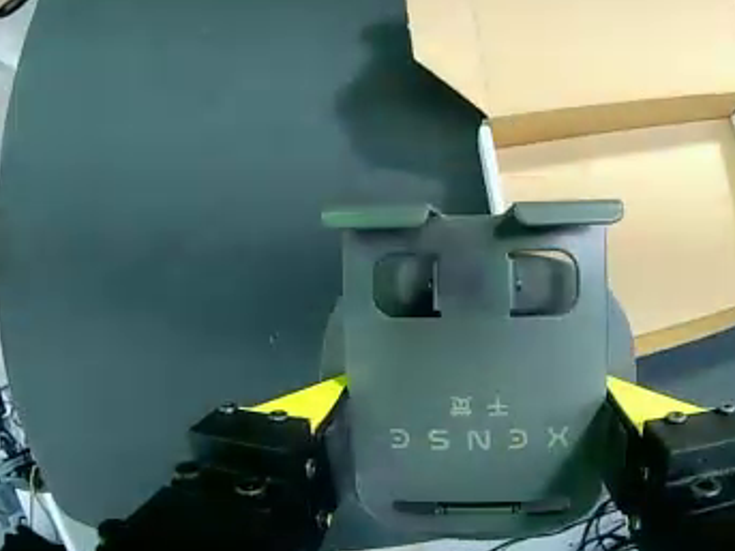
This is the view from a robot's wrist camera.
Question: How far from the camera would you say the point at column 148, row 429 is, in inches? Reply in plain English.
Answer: The camera sees the point at column 148, row 429 at a depth of 12.6 inches.

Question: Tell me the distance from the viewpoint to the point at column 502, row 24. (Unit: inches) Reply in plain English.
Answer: The depth of the point at column 502, row 24 is 8.3 inches.

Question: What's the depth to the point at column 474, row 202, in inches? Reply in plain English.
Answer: The camera is separated from the point at column 474, row 202 by 10.6 inches.

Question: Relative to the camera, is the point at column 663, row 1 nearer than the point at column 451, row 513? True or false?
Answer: False.

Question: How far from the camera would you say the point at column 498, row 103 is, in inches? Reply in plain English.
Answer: The point at column 498, row 103 appears at a camera distance of 8.9 inches.

